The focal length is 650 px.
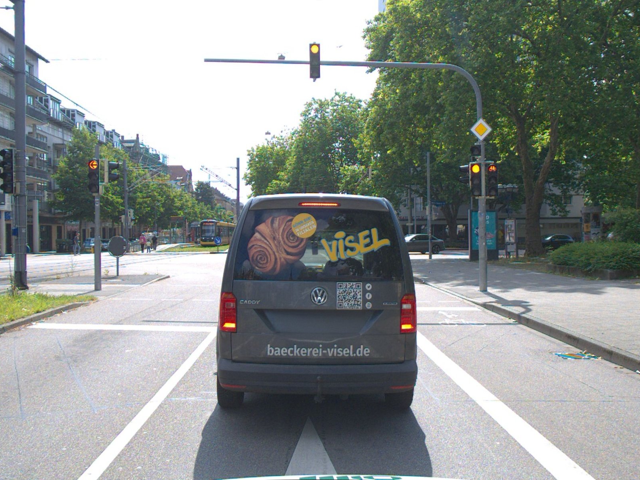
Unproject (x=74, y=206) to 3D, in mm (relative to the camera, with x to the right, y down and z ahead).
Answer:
(-27856, -3645, 73162)

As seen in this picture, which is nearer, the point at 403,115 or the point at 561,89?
the point at 561,89

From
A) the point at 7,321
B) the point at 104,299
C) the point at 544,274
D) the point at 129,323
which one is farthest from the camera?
the point at 544,274

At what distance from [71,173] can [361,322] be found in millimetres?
76033

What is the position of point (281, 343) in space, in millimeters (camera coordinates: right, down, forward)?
(-295, 768, 5011)

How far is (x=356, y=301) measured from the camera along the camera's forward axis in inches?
197

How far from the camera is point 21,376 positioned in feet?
22.3

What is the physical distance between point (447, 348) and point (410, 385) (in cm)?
405

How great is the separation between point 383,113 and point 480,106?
5.60 meters

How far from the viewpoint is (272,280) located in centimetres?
498

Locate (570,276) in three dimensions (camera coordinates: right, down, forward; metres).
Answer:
(7.61, 1.05, 19.70)

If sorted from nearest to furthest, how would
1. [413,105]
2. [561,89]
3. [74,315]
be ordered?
[74,315] < [561,89] < [413,105]

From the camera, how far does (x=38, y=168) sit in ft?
245

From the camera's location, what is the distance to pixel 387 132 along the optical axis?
119 feet

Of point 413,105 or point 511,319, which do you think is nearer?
point 511,319

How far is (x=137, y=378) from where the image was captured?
6.75 meters

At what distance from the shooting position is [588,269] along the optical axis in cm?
1964

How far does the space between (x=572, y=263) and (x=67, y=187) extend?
213 ft

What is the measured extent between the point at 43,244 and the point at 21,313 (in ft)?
236

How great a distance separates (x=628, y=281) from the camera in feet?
55.9

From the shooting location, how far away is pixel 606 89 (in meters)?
29.4

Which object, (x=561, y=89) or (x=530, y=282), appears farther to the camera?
(x=561, y=89)

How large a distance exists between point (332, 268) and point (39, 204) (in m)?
64.3
